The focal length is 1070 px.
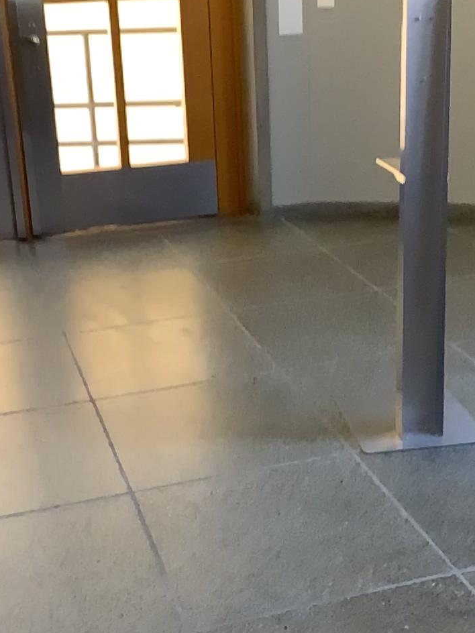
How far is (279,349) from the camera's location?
4.04m

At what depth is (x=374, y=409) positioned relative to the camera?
355 cm

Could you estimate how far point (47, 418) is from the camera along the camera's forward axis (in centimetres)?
357

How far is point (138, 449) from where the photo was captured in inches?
132

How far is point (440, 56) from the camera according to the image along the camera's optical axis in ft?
10.0

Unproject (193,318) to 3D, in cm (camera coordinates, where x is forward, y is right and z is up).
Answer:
(438, -18, -1)

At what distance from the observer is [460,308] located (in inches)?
169

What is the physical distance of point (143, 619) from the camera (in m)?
2.54

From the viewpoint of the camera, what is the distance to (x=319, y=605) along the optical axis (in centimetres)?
257

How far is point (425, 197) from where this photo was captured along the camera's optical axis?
313 cm
